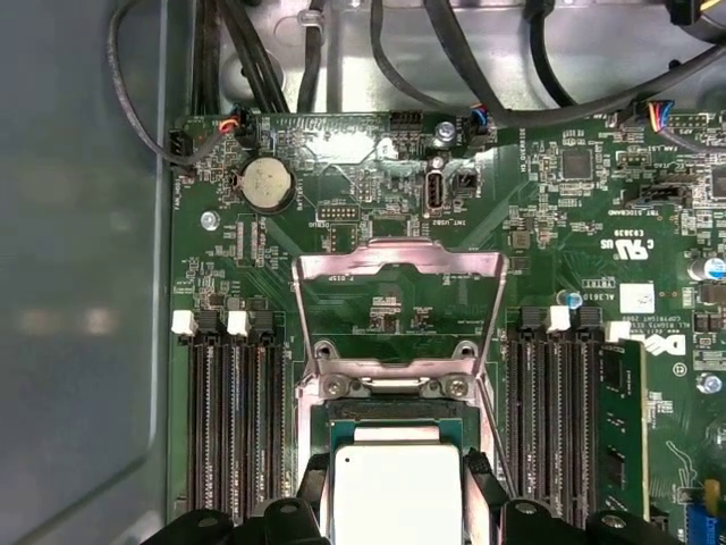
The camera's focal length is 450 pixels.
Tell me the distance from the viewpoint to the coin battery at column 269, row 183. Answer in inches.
Its depth is about 6.9 inches.
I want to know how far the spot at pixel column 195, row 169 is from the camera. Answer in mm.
The depth is 182 millimeters.
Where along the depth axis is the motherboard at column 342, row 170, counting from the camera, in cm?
18.0 centimeters or so.
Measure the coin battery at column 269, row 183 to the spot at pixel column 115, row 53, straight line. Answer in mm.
Somewhere around 64 millimeters.
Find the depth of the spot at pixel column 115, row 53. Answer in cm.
14.2 centimeters.
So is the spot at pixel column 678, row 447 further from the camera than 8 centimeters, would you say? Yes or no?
Yes.
